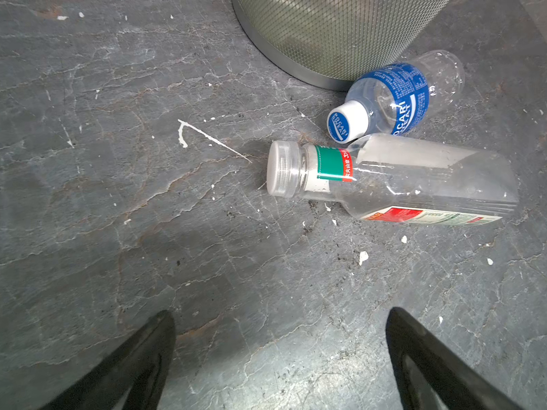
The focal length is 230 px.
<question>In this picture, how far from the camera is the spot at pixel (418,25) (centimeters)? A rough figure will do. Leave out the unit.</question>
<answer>19</answer>
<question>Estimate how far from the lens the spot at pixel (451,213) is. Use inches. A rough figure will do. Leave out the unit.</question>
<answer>7</answer>
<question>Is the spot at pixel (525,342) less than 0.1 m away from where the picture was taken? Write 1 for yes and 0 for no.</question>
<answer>0</answer>
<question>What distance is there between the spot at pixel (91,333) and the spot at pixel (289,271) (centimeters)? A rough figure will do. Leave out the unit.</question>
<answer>13</answer>
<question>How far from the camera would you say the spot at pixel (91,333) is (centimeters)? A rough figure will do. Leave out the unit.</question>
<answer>15</answer>
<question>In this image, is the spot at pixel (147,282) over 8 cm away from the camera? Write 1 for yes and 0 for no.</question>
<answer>1</answer>
